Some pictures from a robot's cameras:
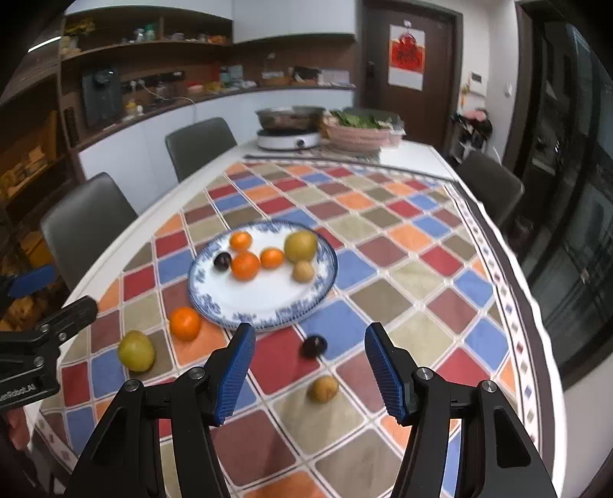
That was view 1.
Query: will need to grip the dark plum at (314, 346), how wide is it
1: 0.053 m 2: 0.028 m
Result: 2
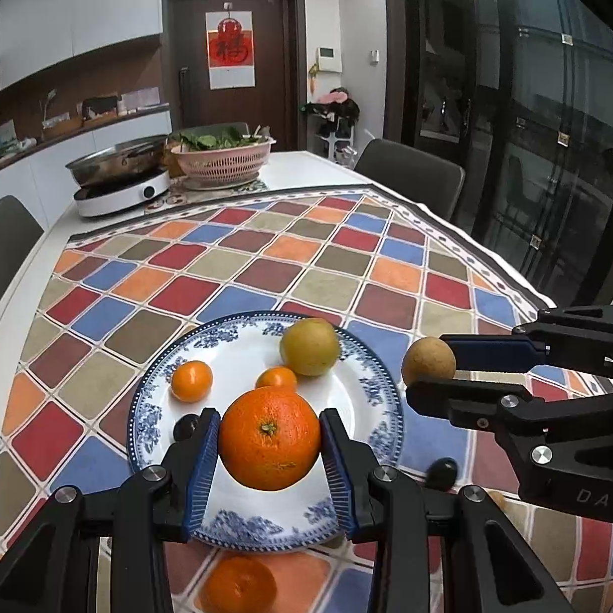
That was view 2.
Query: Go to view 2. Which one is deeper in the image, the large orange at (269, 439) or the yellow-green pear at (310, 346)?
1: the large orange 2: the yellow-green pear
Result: 2
